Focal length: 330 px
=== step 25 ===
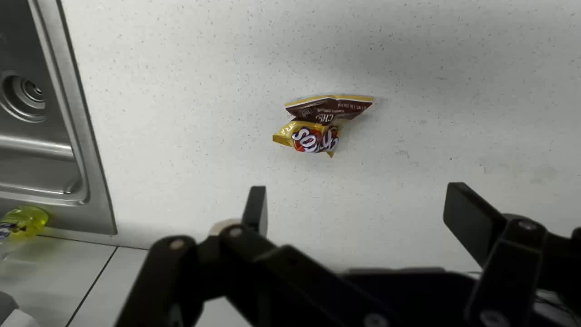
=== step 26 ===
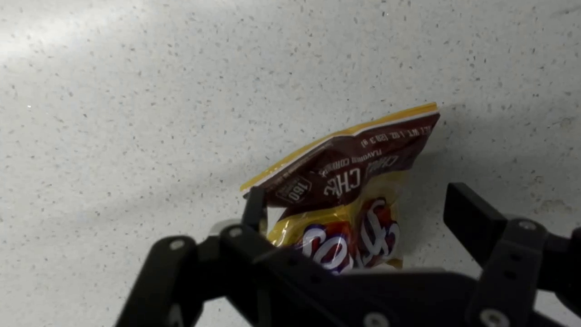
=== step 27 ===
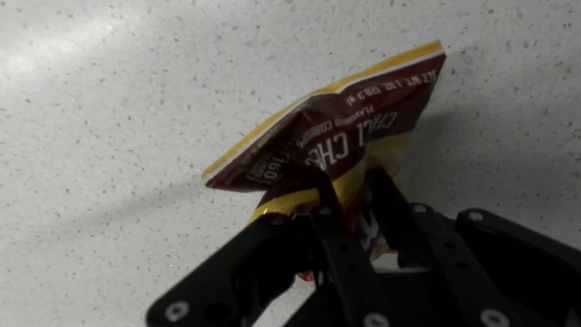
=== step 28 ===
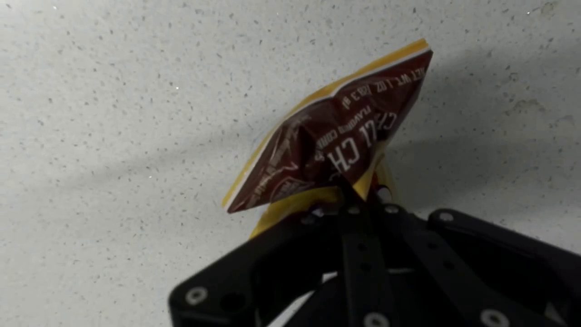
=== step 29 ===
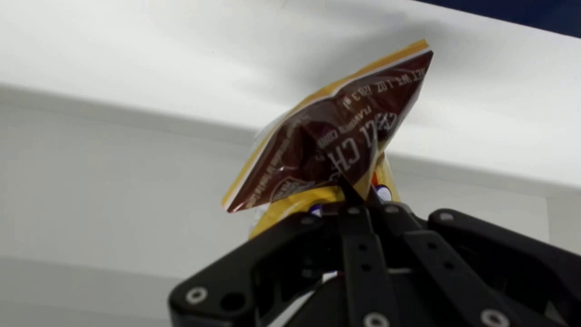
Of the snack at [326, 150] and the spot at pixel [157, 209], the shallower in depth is the snack at [326, 150].
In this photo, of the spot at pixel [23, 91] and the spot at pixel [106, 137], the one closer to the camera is the spot at pixel [23, 91].
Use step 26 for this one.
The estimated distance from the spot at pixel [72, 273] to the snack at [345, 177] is two hundred fifty millimetres.
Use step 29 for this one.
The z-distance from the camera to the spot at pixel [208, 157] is four hundred forty-four millimetres.
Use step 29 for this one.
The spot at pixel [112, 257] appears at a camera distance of four hundred four millimetres.
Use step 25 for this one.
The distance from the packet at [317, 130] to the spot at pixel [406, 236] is three hundred twenty-two millimetres.
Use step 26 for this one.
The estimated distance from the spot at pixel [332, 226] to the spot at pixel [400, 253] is eighty-three millimetres.
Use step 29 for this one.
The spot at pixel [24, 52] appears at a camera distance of two hundred eighty-four millimetres.
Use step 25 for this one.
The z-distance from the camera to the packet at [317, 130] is four hundred ninety-two millimetres.
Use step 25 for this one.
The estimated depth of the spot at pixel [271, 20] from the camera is four hundred forty-seven millimetres.
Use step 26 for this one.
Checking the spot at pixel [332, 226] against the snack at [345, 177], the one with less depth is the snack at [345, 177].
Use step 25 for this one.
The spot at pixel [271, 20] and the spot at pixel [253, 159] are two hundred thirty-two millimetres apart.
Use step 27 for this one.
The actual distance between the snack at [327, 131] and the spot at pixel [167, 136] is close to one hundred sixteen millimetres.
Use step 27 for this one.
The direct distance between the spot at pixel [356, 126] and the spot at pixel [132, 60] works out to one hundred forty millimetres.
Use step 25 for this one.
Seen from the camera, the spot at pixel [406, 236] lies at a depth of six hundred sixty-one millimetres.
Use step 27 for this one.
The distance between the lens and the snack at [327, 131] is one hundred thirty-eight millimetres.
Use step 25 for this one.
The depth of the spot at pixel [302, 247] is six hundred ninety-eight millimetres.
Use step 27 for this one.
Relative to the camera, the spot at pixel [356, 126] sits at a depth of one hundred forty millimetres.
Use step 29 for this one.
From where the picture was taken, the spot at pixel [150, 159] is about four hundred thirty-two millimetres away.
